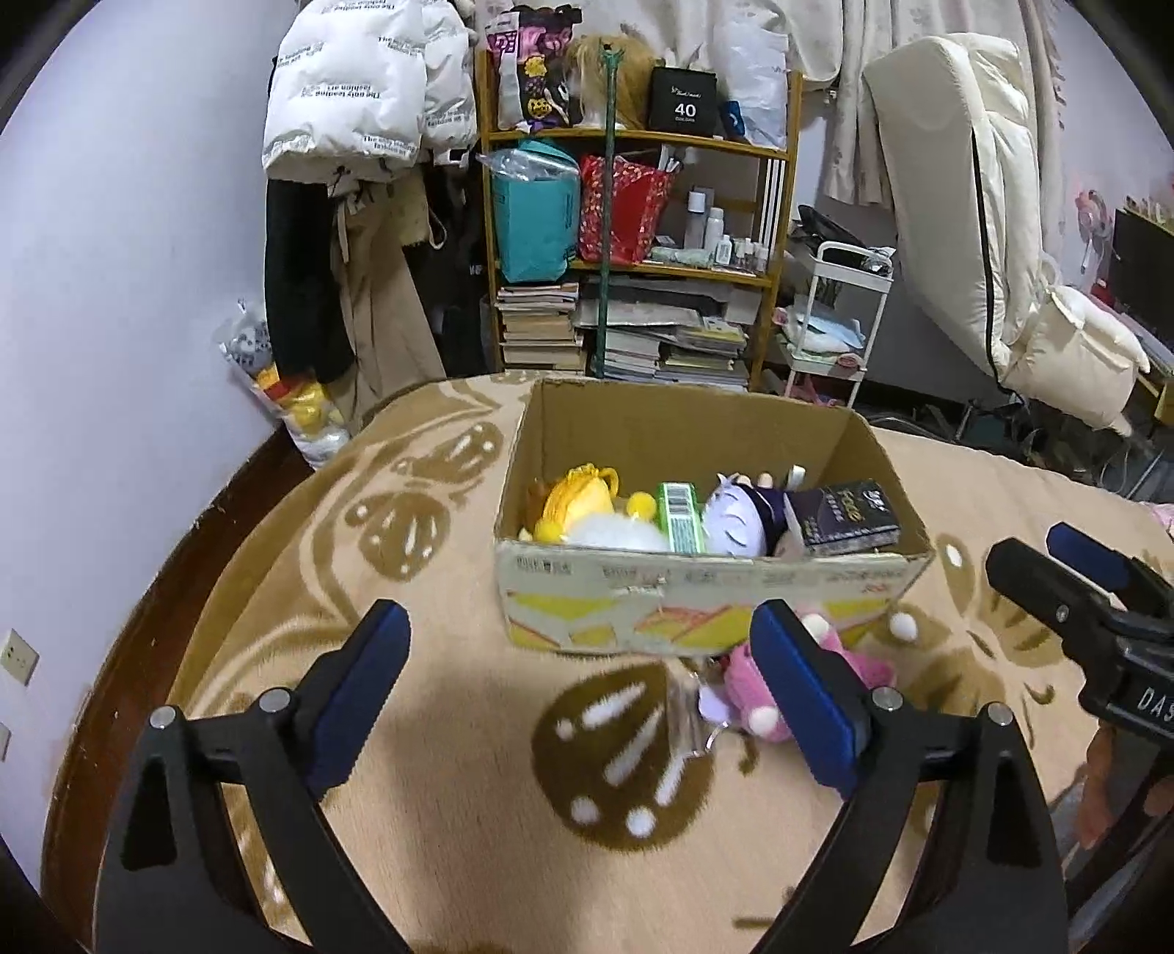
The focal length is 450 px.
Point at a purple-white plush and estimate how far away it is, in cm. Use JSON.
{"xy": [738, 514], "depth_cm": 28.6}
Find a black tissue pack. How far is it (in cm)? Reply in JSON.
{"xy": [844, 518], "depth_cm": 22.5}
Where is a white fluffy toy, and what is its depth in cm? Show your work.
Position in the image: (617, 533)
Opposite edges: (571, 528), (661, 534)
Size in the image = sqrt((661 - 571)**2 + (534 - 528)**2) = 90 px
Actual size ~ 4.7 cm
Distance = focal length * actual size / size in the image = 450 * 4.7 / 90 = 23.5 cm
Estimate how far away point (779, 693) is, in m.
0.089
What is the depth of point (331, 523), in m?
0.371
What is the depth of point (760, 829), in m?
0.186
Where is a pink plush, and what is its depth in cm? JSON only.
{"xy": [742, 683], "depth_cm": 21.5}
